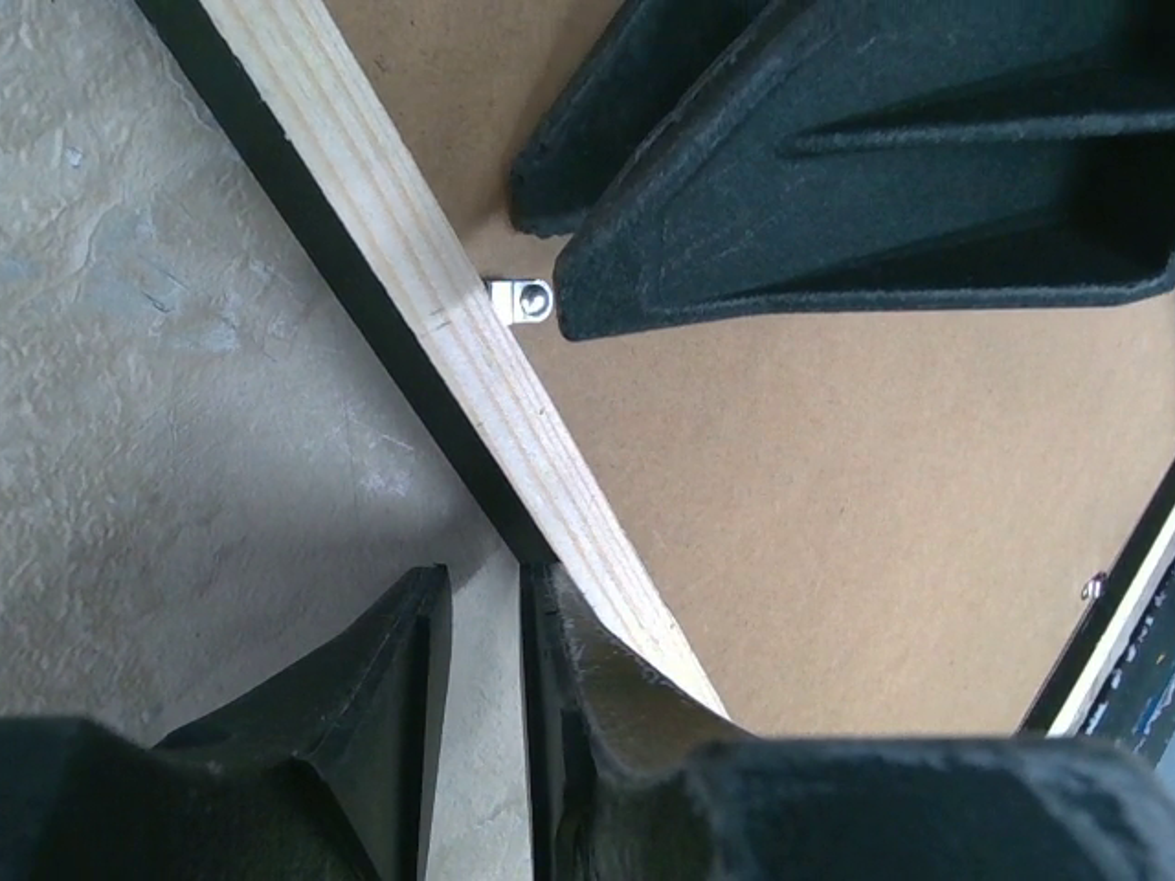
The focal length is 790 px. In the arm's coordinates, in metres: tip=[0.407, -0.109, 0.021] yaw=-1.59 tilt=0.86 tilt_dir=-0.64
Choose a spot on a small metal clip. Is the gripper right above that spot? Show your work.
Small metal clip: at (518, 294)
Spot straight below the gripper: (461, 568)
Offset right in the image ≈ 0.002 m
Offset up in the image ≈ 0.053 m
Image right, in the arm's axes = (cos(yaw), sin(yaw)) = (cos(-1.59), sin(-1.59)) = (-0.019, -1.000)
Image up, in the arm's axes = (-sin(yaw), cos(yaw)) = (1.000, -0.019)
Move = offset right × image right + offset up × image up = 0.002 × (-0.019, -1.000) + 0.053 × (1.000, -0.019) = (0.053, -0.003) m
Target = tip + move = (0.407, -0.109) + (0.053, -0.003) = (0.460, -0.112) m
Distance to move = √(0.053² + (-0.003)²) = 0.053 m
Lined up (within 0.02 m)? 0.053 ≥ 0.02, so no
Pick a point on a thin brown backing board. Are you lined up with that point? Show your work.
Thin brown backing board: at (880, 472)
Spot straight below the gripper: (461, 568)
Offset right in the image ≈ 0.132 m
Offset up in the image ≈ 0.007 m
Image right, in the arm's axes = (cos(yaw), sin(yaw)) = (cos(-1.59), sin(-1.59)) = (-0.019, -1.000)
Image up, in the arm's axes = (-sin(yaw), cos(yaw)) = (1.000, -0.019)
Move = offset right × image right + offset up × image up = 0.132 × (-0.019, -1.000) + 0.007 × (1.000, -0.019) = (0.004, -0.132) m
Target = tip + move = (0.407, -0.109) + (0.004, -0.132) = (0.411, -0.241) m
Distance to move = √(0.004² + (-0.132)²) = 0.132 m
Lined up (within 0.02 m)? 0.132 ≥ 0.02, so no
